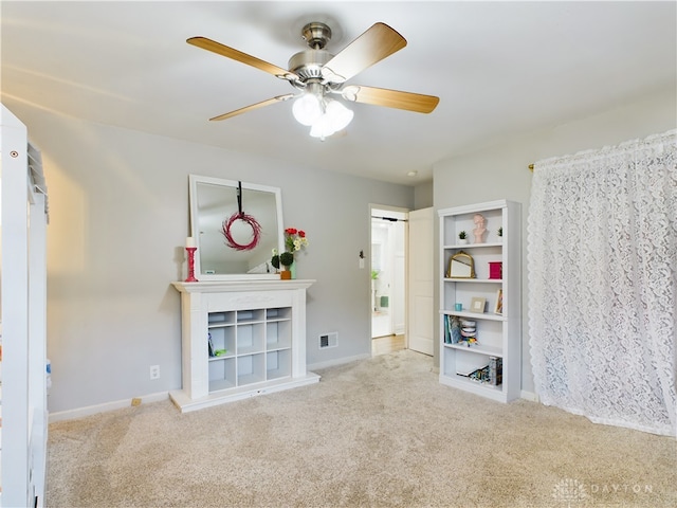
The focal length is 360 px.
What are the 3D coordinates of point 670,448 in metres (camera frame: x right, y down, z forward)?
(2.09, 1.22, 2.29)

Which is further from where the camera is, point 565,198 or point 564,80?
point 565,198

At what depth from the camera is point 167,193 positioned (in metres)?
3.30

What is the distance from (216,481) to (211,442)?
451 mm

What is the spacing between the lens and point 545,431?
258cm

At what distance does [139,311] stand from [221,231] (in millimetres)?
1001

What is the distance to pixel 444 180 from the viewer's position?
13.0ft

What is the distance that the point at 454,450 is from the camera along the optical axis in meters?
2.32

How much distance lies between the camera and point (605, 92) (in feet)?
8.00

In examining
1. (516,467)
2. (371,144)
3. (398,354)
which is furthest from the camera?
(398,354)

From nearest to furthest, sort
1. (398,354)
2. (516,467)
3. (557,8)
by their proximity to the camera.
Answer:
(557,8) < (516,467) < (398,354)

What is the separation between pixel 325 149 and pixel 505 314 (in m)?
2.28

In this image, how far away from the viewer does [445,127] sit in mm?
3049

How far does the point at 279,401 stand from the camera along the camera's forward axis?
3.16 m

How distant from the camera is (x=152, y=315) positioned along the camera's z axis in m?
3.20

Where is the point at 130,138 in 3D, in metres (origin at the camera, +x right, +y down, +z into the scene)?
(-1.78, -0.99, 3.12)

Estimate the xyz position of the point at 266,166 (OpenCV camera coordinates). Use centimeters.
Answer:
(-77, -93, 388)

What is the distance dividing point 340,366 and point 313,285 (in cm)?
100

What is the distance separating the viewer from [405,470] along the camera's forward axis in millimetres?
2104

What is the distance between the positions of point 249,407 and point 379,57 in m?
2.74

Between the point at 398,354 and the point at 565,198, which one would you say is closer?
the point at 565,198

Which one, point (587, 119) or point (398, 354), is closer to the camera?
point (587, 119)

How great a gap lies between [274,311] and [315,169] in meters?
1.71
